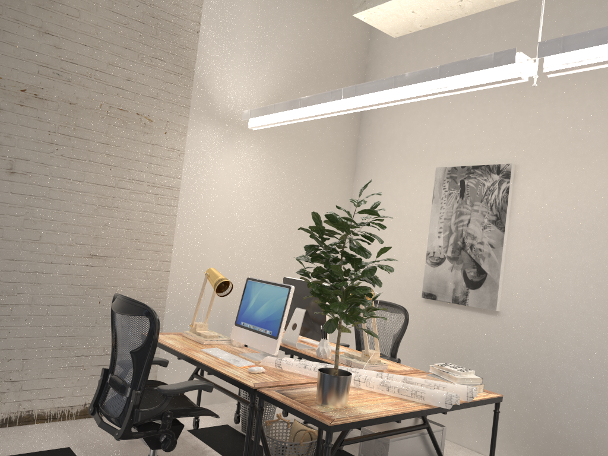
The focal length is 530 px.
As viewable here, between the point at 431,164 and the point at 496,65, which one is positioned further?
the point at 431,164

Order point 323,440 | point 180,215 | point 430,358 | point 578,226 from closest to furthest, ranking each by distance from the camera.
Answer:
point 578,226, point 323,440, point 180,215, point 430,358

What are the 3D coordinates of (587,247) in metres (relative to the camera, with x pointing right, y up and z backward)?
(2.02, -0.08, -3.74)

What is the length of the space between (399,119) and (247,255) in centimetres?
202

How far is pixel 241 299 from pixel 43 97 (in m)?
1.98

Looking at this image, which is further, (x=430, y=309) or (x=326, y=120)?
(x=326, y=120)

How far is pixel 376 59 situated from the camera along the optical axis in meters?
5.56

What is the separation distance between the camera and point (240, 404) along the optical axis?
400 centimetres

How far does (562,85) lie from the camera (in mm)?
4006

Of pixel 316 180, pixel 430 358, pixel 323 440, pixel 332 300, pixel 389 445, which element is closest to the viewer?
pixel 332 300

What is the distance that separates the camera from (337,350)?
2.46 meters

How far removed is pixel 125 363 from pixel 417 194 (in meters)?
3.17

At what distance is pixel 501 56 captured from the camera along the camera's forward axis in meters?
2.56

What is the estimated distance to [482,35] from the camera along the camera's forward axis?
4.60 m

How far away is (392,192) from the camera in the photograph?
5186mm

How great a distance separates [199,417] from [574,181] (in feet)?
11.2

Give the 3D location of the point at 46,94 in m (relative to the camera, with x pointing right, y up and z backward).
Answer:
(-1.79, 0.99, -3.66)

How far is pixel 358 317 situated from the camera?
7.87 feet

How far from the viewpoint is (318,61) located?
5218 mm

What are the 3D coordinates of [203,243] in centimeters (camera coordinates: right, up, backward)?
(-86, -7, -451)

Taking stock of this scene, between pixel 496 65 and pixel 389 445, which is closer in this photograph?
pixel 496 65

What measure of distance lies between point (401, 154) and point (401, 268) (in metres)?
1.12

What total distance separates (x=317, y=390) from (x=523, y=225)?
249 centimetres
